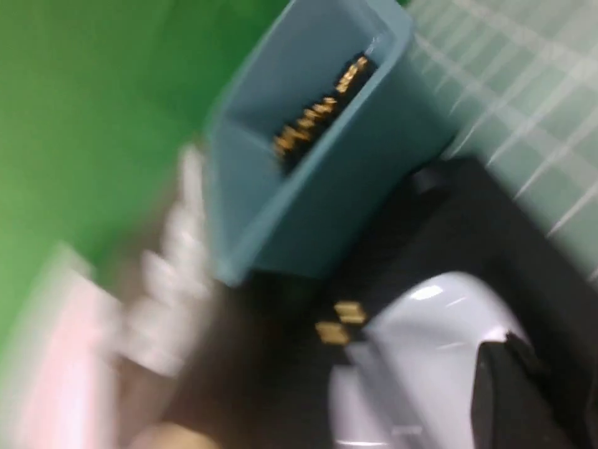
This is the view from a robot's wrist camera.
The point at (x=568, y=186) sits 30.3 cm from the camera.
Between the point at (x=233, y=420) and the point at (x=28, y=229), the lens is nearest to the point at (x=233, y=420).
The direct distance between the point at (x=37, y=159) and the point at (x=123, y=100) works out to 12.3 cm.
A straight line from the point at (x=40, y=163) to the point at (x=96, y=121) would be 8.5 cm long.
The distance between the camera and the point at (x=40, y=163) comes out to 67.9 cm.
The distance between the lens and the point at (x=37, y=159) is 67.6 cm.
